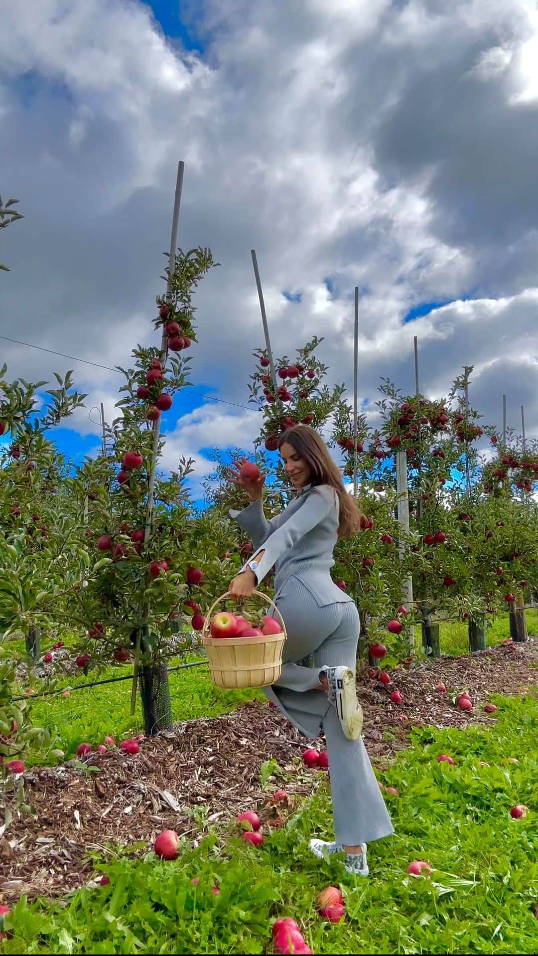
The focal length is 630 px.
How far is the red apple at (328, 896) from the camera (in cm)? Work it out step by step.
Edges: (316, 901), (343, 901)
Real size ≈ 9.4 cm
Size in the image = 343 − 316 = 27 px
Depth = focal length × real size / size in the image = 630 × 9.4 / 27 = 219.3 cm
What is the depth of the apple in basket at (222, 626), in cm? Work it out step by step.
Edges: (209, 625), (237, 625)
Real size ≈ 9.8 cm
Size in the image = 237 − 209 = 28 px
Depth = focal length × real size / size in the image = 630 × 9.8 / 28 = 220.5 cm
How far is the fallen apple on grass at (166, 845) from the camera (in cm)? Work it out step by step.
Edges: (167, 830), (167, 860)
Real size ≈ 12.4 cm
Size in the image = 860 − 830 = 30 px
Depth = focal length × real size / size in the image = 630 × 12.4 / 30 = 260.4 cm
